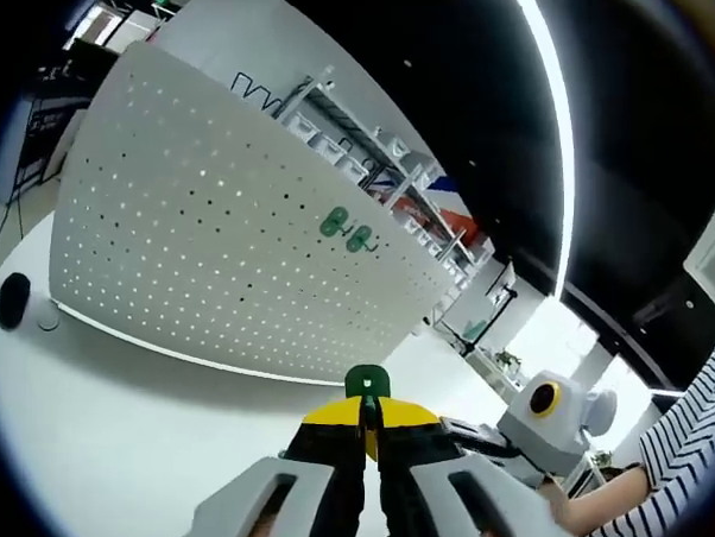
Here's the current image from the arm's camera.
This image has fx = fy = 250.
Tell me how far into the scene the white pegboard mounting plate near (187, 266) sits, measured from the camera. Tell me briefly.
26.7 cm, roughly.
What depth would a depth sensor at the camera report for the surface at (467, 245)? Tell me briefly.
Around 479.8 cm.
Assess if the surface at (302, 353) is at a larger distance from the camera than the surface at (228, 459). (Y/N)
Y
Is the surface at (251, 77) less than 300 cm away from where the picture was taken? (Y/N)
Y
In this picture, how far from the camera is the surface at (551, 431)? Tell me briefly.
9.8 cm or so.
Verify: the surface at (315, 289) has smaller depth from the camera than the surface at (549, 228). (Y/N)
Y
